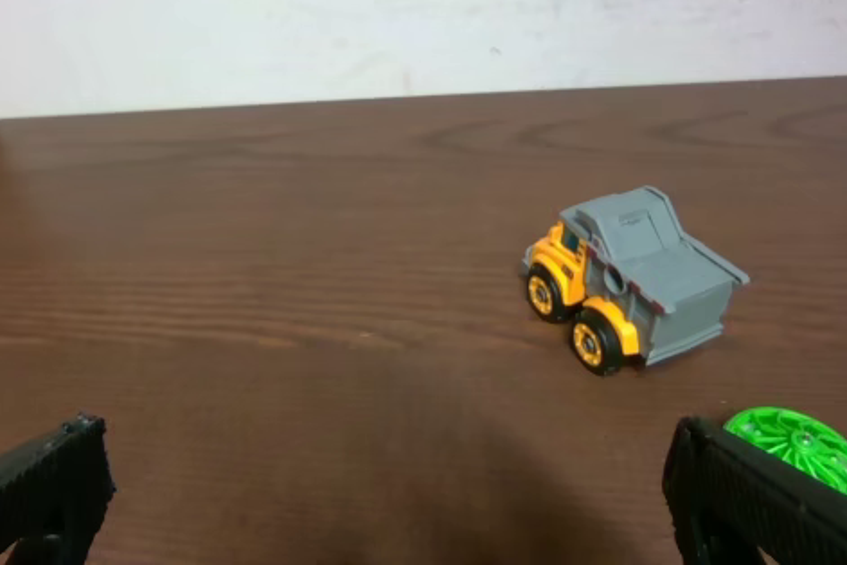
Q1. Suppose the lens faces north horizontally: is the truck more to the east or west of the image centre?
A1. East

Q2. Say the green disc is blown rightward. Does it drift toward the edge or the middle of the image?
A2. The edge

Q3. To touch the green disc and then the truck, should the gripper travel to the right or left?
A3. Left

